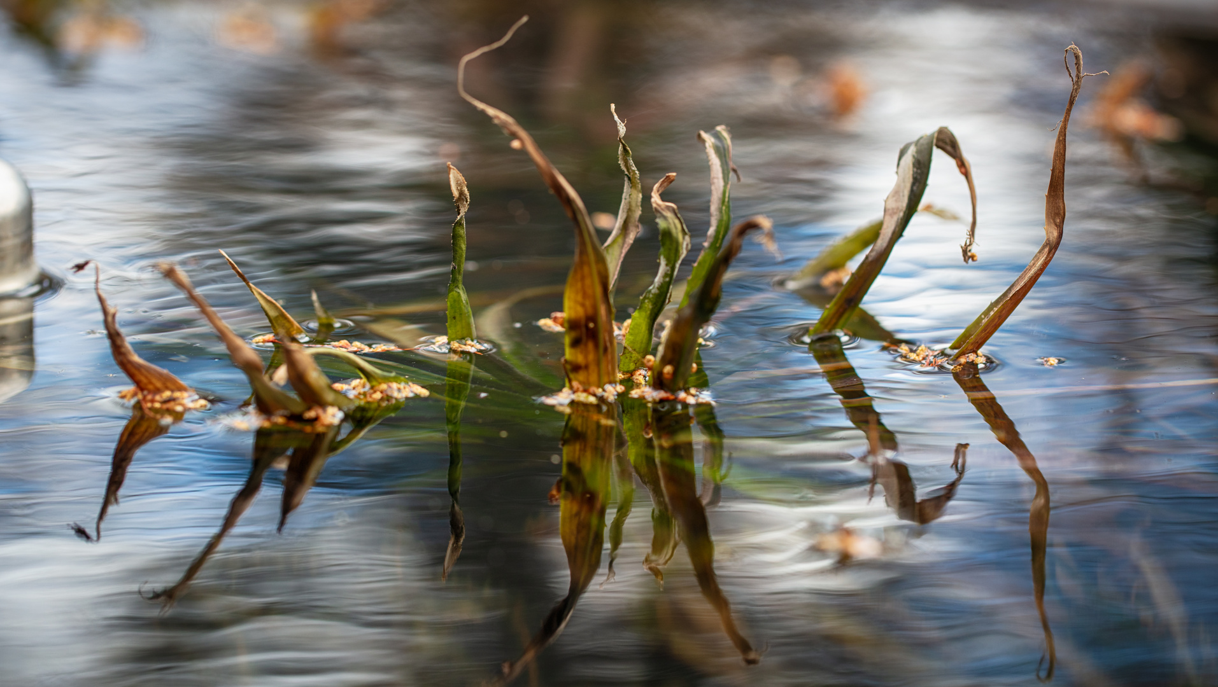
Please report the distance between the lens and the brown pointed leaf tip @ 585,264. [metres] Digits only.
0.483
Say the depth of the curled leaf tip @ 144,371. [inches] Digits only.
19.5
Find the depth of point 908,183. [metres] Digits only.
0.520
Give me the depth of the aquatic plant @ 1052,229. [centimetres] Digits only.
50.8
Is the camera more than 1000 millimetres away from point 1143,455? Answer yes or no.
No
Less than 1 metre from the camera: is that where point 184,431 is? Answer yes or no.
Yes
